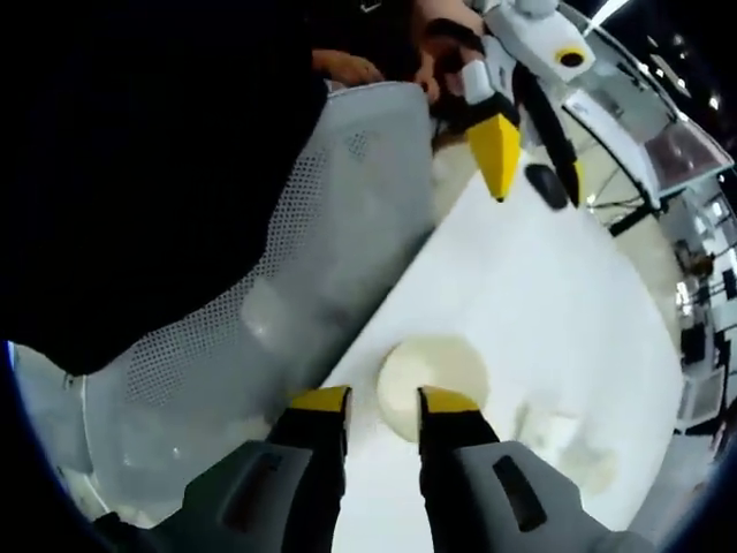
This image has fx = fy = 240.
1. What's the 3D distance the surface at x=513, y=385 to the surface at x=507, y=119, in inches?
about 10.2 inches
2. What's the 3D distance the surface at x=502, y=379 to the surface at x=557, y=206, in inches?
about 12.0 inches
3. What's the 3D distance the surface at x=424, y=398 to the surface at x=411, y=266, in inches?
about 6.9 inches
